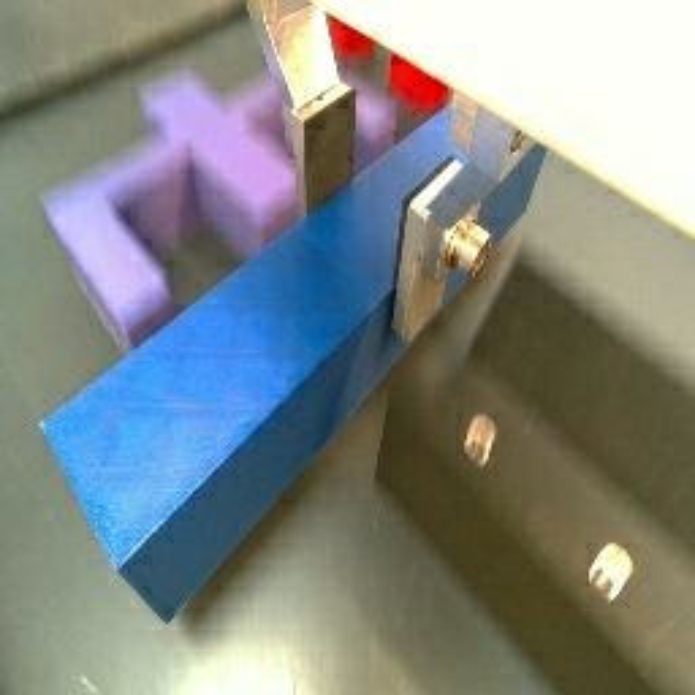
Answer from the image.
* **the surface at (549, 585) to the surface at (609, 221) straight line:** 19.1 centimeters
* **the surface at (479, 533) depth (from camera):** 11.9 centimeters
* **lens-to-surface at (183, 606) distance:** 13.0 centimeters
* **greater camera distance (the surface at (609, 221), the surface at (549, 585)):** the surface at (609, 221)
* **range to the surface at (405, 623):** 13.7 centimeters
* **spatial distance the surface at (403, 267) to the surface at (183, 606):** 10.4 centimeters
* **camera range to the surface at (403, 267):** 13.5 centimeters
